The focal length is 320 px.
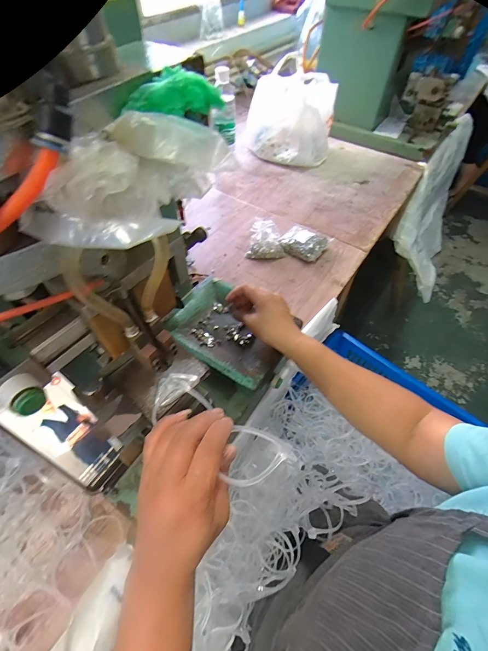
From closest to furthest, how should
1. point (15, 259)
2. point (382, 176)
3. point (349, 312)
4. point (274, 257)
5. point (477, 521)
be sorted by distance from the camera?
point (15, 259) < point (477, 521) < point (274, 257) < point (382, 176) < point (349, 312)

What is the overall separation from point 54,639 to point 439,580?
1.281ft

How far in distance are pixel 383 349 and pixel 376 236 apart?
0.87m

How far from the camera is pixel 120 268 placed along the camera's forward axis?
0.694 feet

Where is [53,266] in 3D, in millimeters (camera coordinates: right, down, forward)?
(-101, -31, 167)

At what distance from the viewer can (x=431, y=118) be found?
2.876 ft

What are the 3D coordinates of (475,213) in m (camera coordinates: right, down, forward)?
(1.611, -0.780, 2.201)

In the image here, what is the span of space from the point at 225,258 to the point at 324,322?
0.834 ft

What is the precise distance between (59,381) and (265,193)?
698 millimetres

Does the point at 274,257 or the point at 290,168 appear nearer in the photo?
the point at 274,257

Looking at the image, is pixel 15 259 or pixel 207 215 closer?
pixel 15 259

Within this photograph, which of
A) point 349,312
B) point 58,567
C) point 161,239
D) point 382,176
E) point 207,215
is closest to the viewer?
point 161,239

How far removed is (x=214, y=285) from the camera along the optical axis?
550 mm

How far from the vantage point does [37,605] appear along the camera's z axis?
0.36 metres

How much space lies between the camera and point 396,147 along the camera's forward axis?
1.00 meters

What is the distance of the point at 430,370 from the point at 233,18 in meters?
1.62

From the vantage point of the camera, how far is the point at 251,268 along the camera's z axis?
670 mm

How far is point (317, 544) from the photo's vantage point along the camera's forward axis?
17.71 inches

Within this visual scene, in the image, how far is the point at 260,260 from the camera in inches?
26.97

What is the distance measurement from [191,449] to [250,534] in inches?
11.11

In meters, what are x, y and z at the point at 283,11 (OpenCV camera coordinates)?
(0.162, -1.285, 1.290)

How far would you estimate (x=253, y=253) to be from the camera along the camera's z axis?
68.7 cm
